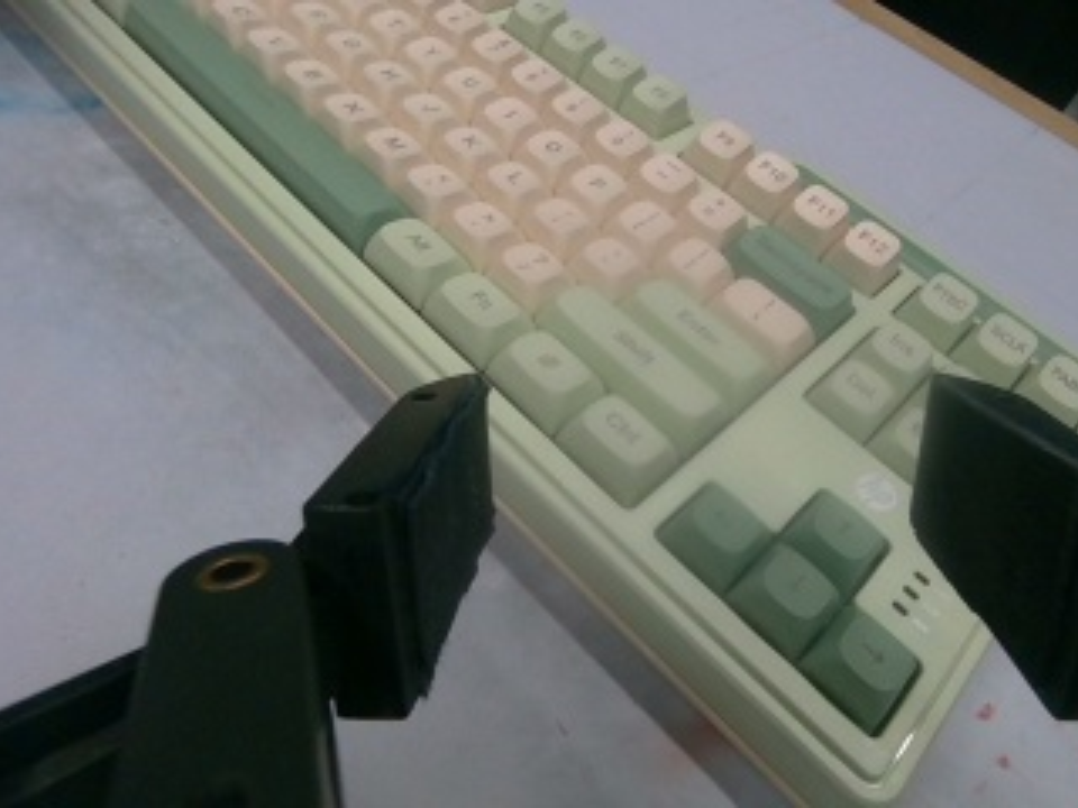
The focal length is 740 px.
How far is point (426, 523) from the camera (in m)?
0.076
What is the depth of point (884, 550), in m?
0.162
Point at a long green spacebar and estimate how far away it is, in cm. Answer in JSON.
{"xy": [328, 176], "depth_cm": 18.7}
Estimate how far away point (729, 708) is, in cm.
14.5
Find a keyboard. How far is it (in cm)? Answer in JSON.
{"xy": [530, 227], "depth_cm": 19.6}
